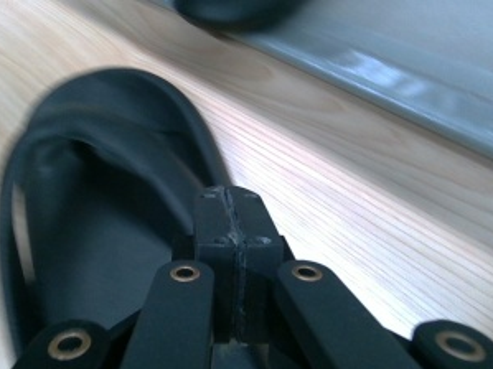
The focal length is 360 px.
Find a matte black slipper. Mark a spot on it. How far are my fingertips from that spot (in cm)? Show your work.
Where the fingertips would meet: at (223, 218), depth ≈ 11.2 cm
Matte black slipper: at (98, 121), depth ≈ 18.1 cm
Forward = object depth − fingertip depth = 18.1 − 11.2 = 6.9 cm
Right of the fingertips ≈ -5.8 cm
Down from the fingertips ≈ -4.5 cm
Straight-line distance = √(forward² + right² + down²) = √(6.9² + (-5.8)² + (-4.5)²) = 10.1 cm
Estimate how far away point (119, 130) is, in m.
0.178
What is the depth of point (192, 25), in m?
0.262
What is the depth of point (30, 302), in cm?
18.5
